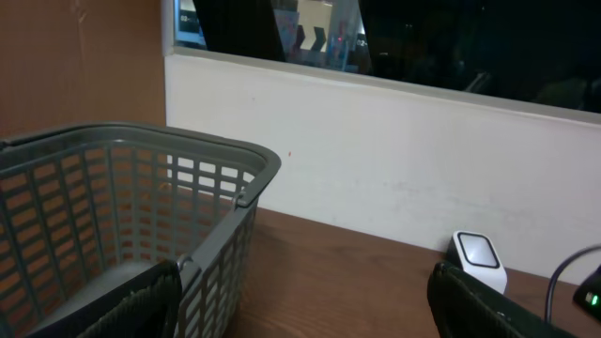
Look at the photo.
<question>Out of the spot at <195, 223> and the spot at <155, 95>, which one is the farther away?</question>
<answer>The spot at <155, 95> is further away.</answer>
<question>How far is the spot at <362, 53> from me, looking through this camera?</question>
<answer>It's roughly 0.692 m from the lens.</answer>
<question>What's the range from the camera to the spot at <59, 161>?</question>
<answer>Close to 0.390 m.</answer>
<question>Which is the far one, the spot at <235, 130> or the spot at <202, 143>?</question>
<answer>That would be the spot at <235, 130>.</answer>
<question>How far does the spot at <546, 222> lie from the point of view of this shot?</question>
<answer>It's roughly 0.675 m from the lens.</answer>
